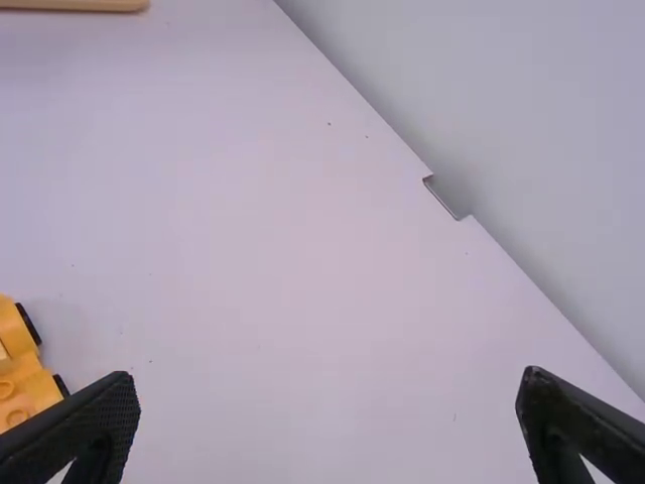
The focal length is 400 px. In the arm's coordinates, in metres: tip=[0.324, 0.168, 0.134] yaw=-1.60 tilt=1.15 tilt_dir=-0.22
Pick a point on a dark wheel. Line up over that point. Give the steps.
Dark wheel: pixel (18, 307)
Where the gripper would land: (212, 482)
Offset right in the image ≈ -0.121 m
Offset up in the image ≈ 0.075 m
Image right, in the arm's axes = (cos(yaw), sin(yaw)) = (cos(-1.60), sin(-1.60)) = (-0.029, -1.000)
Image up, in the arm's axes = (-sin(yaw), cos(yaw)) = (1.000, -0.029)
Move = offset right × image right + offset up × image up = -0.121 × (-0.029, -1.000) + 0.075 × (1.000, -0.029) = (0.079, 0.119) m
New position = tip + move = (0.324, 0.168) + (0.079, 0.119) = (0.403, 0.287) m
Length of the move = √(0.079² + 0.119²) = 0.143 m
Lined up before the move (within 0.02 m)? 0.143 ≥ 0.02, so no
